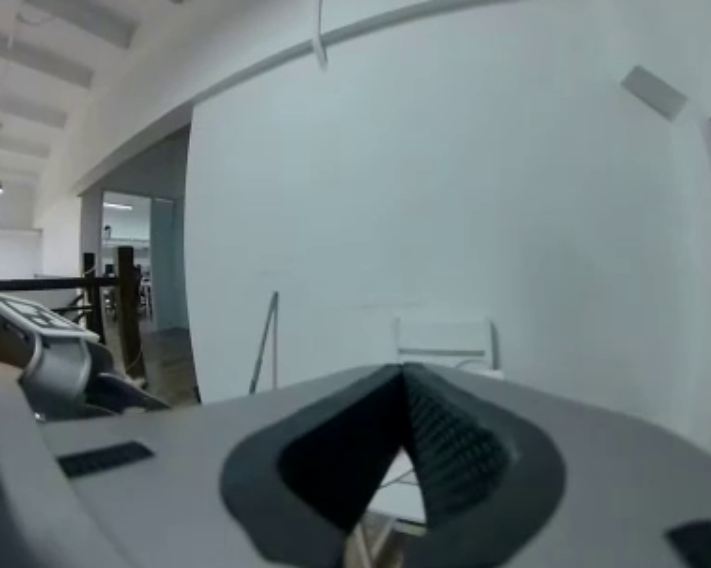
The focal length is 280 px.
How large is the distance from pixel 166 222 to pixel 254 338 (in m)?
4.246

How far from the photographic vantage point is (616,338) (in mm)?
703

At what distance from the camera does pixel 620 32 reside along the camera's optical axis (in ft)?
1.446

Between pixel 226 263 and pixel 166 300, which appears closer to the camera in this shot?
pixel 226 263

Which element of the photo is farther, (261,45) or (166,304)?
(166,304)

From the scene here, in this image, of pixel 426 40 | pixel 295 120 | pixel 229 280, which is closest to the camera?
pixel 426 40

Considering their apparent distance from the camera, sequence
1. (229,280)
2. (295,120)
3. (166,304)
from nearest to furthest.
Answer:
(295,120), (229,280), (166,304)

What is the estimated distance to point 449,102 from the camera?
0.844m

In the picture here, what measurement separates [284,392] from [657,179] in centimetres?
114.5

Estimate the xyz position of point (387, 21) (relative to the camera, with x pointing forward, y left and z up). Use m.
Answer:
(0.892, -0.094, 1.123)

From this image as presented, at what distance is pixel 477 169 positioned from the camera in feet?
2.752

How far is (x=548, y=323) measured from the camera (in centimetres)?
80.0

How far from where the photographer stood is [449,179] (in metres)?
0.887

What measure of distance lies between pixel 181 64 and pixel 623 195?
2633 mm

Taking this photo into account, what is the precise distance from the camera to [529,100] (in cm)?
71.4

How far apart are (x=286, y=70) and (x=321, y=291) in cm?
109.8

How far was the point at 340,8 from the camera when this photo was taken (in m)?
0.937

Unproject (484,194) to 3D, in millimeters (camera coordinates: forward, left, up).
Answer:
(840, -429, 291)

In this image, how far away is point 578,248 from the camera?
2.377 feet

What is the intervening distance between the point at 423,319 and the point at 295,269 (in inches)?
22.74

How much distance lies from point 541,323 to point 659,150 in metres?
0.729

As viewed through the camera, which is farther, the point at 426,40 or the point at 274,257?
the point at 274,257

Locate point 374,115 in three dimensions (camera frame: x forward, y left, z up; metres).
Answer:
(0.982, -0.057, 0.658)
